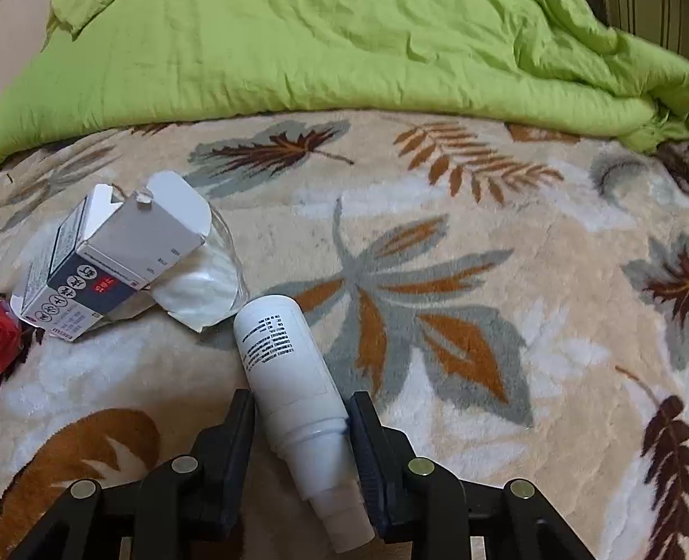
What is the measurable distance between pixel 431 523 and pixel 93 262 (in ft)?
0.455

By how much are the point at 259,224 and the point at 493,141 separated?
0.806 feet

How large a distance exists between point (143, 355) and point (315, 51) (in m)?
0.365

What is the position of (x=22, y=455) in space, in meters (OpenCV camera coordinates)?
(-0.157, 0.084, 0.095)

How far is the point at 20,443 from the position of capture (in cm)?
9.9

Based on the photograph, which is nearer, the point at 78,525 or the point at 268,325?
the point at 78,525

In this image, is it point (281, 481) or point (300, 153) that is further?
point (300, 153)

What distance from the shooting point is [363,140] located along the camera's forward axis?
0.952ft

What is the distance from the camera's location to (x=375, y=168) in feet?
0.836

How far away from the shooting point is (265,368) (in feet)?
0.376

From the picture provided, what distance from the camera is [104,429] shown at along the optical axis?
0.117 meters

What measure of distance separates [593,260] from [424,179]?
137 mm

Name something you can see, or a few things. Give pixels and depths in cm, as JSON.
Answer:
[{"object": "white bottle", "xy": [291, 372], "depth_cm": 11.3}, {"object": "blanket", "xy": [473, 316], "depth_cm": 16.3}, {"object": "green quilt", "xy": [333, 19], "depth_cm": 34.1}]

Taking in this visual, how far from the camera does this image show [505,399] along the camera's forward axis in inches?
5.19

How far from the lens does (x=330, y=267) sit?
0.603ft

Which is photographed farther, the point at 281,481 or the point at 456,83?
the point at 456,83

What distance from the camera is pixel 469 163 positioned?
10.45 inches

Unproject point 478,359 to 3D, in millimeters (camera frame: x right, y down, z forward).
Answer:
(62, 35, 146)
